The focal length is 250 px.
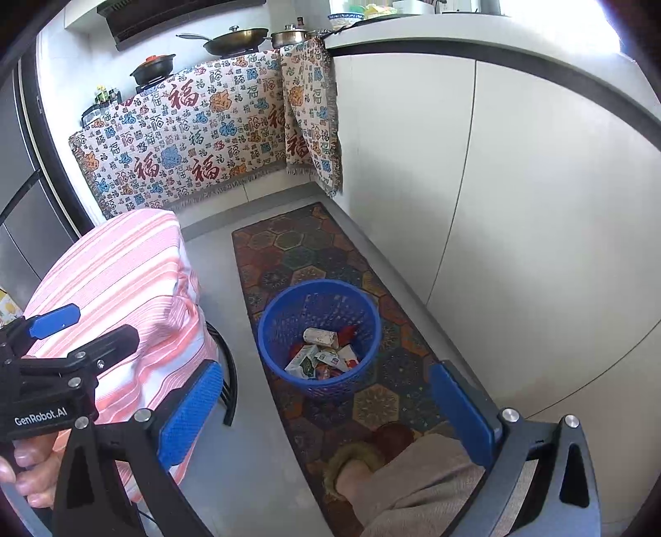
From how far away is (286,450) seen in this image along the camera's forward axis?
58.6cm

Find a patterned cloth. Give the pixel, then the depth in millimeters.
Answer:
[186, 140], 793 millimeters

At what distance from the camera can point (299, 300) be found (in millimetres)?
635

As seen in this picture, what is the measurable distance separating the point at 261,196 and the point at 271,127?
34.8cm

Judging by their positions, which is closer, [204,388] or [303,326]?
[204,388]

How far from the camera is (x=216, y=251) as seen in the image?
1.094 m

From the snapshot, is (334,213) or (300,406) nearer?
(300,406)

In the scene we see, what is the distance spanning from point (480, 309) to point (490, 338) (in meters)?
0.073

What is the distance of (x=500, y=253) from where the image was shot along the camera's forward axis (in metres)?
0.395

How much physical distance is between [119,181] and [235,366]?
3.040ft

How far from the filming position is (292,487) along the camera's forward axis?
1.688 ft

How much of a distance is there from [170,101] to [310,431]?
1.231m

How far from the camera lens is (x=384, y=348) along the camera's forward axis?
2.441ft

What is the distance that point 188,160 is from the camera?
0.861 meters

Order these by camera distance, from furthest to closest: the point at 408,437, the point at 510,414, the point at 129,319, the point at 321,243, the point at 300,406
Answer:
the point at 321,243 → the point at 300,406 → the point at 408,437 → the point at 129,319 → the point at 510,414

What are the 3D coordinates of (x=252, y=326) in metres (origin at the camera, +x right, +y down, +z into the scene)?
(-0.252, 0.136, 0.835)

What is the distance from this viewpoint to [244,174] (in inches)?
40.68

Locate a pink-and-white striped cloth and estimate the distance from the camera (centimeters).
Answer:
[119,280], 35.7 centimeters

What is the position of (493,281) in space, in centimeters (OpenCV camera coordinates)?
(33.4, -0.8, 43.4)

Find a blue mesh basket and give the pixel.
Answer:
(317, 303)
